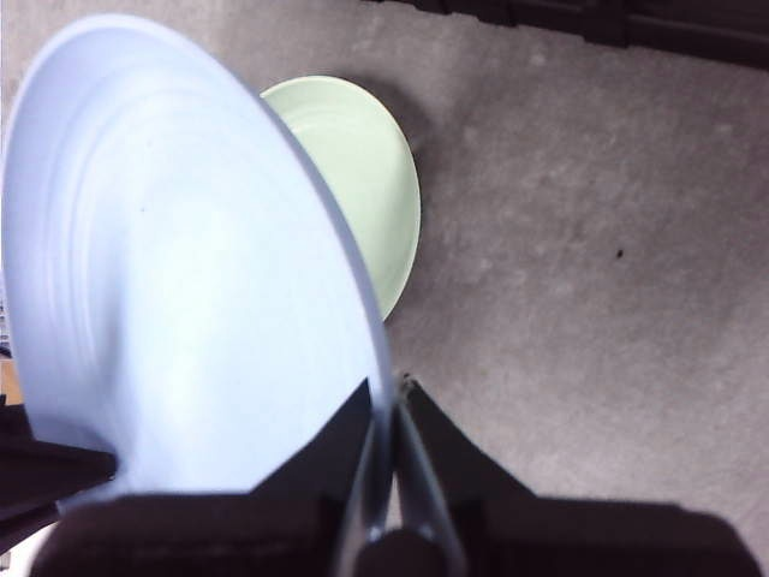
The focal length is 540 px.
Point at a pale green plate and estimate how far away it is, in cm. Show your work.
Position in the image: (349, 132)
Opposite edges: (311, 76), (413, 262)
Apparent size = sqrt((413 - 311)**2 + (262 - 76)**2) = 212 px
Real size ~ 14.7 cm
Distance from the camera = focal length * real size / apparent size = 540 * 14.7 / 212 = 37.4 cm
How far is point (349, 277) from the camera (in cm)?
11.0
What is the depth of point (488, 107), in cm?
33.3
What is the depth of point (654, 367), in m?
0.283
